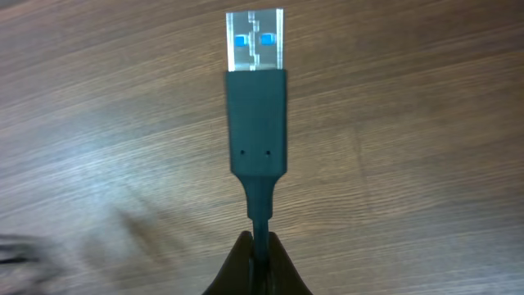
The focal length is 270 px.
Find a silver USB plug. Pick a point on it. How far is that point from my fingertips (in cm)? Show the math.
Where the fingertips would meet: at (258, 244), depth ≈ 9.5 cm
Silver USB plug: at (255, 25), depth ≈ 7.4 cm
Forward = object depth - fingertip depth = 7.4 - 9.5 = -2.1 cm
Right of the fingertips ≈ -0.1 cm
Down from the fingertips ≈ -6.9 cm
Distance = √(forward² + right² + down²) = √((-2.1)² + (-0.1)² + (-6.9)²) = 7.2 cm
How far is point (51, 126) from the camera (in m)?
0.336
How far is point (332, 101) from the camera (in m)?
0.294
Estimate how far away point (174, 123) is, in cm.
31.5
